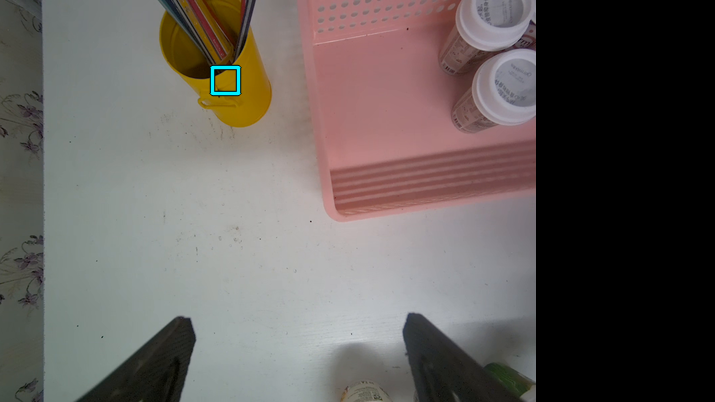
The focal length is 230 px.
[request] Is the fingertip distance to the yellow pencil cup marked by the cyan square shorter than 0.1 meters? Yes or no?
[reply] no
